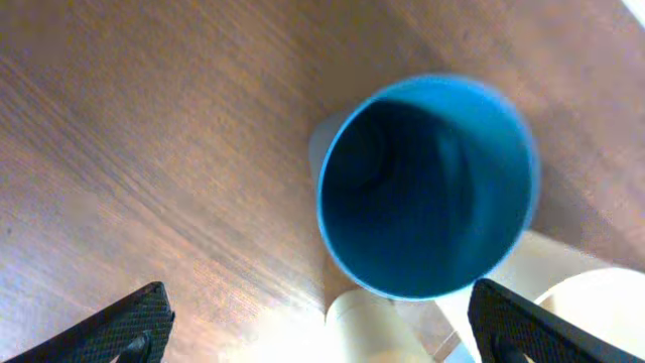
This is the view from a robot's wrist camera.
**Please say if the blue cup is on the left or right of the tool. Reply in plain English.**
To reach the blue cup, the hand has to go right.

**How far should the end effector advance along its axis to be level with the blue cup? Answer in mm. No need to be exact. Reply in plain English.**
Moving straight along its axis, the tool tip reaches the level of the blue cup after 135 mm.

